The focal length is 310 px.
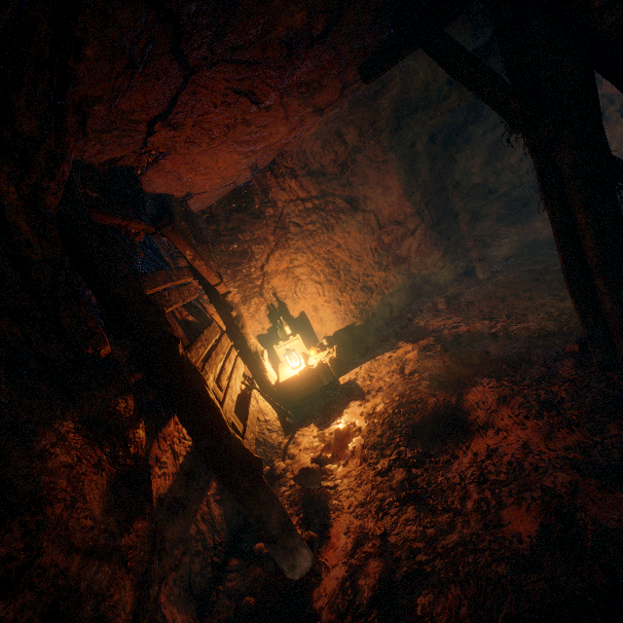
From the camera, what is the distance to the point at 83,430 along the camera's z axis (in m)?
2.16

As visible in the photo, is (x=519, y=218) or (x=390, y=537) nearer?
(x=390, y=537)

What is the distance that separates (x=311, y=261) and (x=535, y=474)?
5712 millimetres

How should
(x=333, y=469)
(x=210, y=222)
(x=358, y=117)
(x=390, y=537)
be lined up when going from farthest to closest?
(x=210, y=222)
(x=358, y=117)
(x=333, y=469)
(x=390, y=537)

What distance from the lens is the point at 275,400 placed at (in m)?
6.04

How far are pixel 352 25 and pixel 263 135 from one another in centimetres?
193

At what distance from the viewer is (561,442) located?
3.12m

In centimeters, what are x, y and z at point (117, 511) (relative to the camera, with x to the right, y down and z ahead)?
(-138, 142, 222)

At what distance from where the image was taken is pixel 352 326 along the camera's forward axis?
7.63 metres

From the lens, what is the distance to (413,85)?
5906 millimetres

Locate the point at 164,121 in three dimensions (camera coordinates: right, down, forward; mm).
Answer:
(-1477, -1906, 3119)

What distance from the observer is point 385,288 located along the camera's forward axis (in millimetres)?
8102

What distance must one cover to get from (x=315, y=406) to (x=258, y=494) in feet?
9.60

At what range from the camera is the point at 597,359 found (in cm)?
346

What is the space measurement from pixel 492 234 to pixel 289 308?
5.37 m

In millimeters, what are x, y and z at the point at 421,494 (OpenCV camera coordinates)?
(1176, 1970, 3344)

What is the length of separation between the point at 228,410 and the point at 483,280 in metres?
6.82

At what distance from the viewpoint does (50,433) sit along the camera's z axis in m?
1.88

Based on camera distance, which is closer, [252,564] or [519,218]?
[252,564]

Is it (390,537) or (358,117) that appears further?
(358,117)

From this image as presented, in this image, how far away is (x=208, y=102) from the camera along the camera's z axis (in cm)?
319

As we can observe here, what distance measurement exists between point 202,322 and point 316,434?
8.72 ft

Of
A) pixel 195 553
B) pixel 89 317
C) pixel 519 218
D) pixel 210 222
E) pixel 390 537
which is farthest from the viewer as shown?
pixel 519 218
